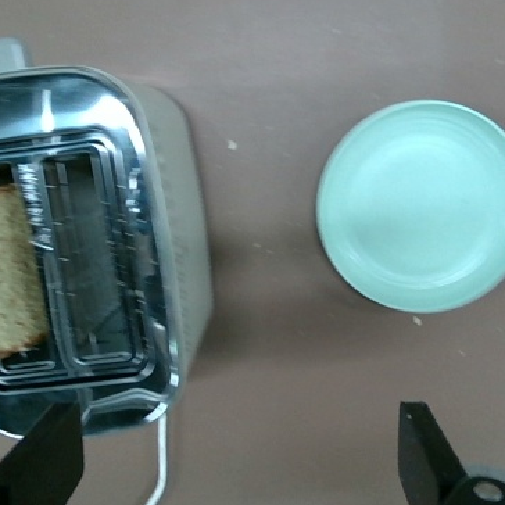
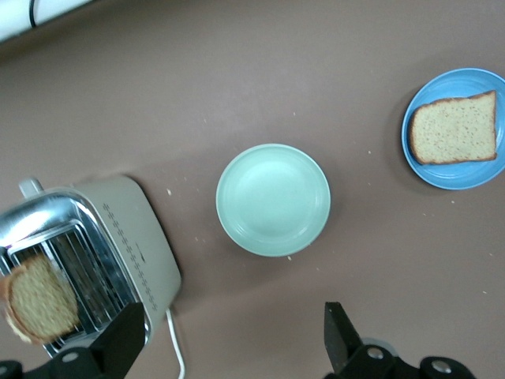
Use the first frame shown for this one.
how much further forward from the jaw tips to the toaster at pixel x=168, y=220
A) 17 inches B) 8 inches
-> B
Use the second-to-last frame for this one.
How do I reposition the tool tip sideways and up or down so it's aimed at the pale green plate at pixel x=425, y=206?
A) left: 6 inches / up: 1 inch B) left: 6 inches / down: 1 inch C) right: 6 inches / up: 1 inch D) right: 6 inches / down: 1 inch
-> C
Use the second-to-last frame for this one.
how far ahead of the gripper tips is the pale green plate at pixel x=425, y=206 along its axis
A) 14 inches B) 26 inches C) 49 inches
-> A
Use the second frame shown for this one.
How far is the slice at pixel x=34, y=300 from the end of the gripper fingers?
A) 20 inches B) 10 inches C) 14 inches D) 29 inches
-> C
